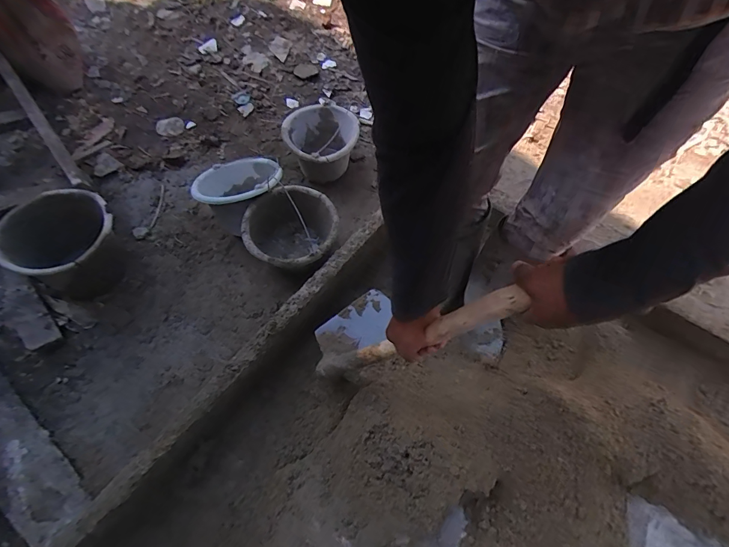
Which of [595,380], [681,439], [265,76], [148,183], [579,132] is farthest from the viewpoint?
[265,76]

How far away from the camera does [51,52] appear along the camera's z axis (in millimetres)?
1598

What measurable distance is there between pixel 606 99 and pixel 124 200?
1.359 meters

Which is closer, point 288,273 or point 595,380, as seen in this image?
point 595,380

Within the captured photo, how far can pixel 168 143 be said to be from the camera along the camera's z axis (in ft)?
4.747

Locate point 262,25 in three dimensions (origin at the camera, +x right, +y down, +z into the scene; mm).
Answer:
(-475, -1158, 1820)

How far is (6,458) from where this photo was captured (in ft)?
2.883

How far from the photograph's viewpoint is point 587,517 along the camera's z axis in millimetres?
670

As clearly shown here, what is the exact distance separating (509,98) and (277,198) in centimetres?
71.8

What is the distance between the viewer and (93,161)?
138.7 centimetres

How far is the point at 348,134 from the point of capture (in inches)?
49.34

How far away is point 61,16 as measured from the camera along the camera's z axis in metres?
1.803

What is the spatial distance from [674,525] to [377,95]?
0.873 metres

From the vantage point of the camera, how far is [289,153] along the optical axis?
4.594 ft

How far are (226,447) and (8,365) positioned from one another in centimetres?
65.7

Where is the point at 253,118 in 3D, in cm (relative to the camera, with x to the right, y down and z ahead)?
(-43.0, -60.2, 151.6)

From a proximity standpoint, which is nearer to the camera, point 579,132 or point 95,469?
point 579,132

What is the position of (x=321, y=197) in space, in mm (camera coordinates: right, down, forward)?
(-122, -217, 1109)

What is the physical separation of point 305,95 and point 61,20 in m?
1.231

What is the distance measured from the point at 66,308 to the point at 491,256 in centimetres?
114.8

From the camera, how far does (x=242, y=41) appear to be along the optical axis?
5.827ft

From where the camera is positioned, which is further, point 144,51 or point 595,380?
point 144,51

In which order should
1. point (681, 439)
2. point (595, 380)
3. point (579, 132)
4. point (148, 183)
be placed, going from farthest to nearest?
point (148, 183) → point (595, 380) → point (681, 439) → point (579, 132)
